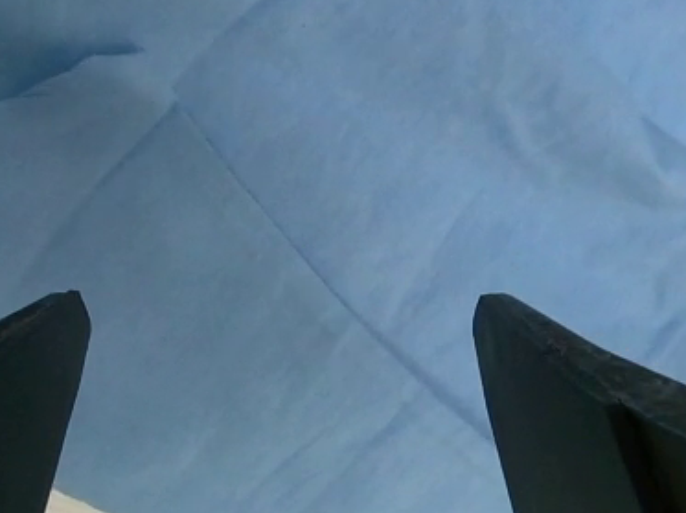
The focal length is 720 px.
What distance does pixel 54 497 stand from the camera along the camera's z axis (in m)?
0.223

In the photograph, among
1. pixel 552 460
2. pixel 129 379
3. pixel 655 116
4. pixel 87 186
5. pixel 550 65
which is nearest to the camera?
pixel 552 460

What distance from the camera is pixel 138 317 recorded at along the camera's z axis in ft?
0.710

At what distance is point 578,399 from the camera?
0.097 m

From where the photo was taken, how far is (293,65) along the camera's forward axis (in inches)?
8.35

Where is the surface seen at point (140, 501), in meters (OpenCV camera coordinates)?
(-0.067, 0.081, 0.238)

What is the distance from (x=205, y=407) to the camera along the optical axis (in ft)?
0.781

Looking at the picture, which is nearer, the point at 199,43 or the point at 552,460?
the point at 552,460

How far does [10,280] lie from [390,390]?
14.2cm

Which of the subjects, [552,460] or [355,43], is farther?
[355,43]

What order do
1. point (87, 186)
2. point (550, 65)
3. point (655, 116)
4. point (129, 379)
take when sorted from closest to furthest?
point (87, 186) < point (129, 379) < point (550, 65) < point (655, 116)

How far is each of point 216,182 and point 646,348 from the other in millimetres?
218

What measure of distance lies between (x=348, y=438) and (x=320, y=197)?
0.314 ft

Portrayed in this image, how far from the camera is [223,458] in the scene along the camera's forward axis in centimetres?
24.8

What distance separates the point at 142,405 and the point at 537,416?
0.489 feet

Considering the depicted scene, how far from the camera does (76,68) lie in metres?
0.185

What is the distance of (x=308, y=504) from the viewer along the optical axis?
0.894 ft

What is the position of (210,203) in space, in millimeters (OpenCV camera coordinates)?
(-40, -16, 215)

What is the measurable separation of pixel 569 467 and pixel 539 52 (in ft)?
0.608

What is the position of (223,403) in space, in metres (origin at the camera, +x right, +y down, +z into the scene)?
(-0.040, 0.049, 0.241)

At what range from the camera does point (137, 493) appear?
23.7cm

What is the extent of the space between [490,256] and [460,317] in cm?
2.6

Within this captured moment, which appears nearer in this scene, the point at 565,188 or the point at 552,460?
the point at 552,460
